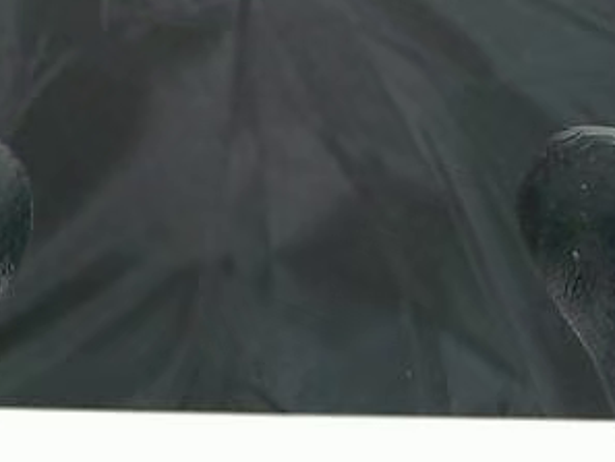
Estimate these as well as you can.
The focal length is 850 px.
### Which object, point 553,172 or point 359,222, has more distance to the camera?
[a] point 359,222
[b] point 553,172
[a] point 359,222

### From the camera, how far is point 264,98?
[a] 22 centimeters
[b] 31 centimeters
[b] 31 centimeters

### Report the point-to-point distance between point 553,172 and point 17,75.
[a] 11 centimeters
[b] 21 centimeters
[b] 21 centimeters

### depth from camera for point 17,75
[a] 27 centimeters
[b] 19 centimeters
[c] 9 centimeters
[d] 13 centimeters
[a] 27 centimeters

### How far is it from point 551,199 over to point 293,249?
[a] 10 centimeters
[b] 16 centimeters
[b] 16 centimeters

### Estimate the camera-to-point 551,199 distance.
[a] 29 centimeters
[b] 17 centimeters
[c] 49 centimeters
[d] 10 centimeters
[d] 10 centimeters

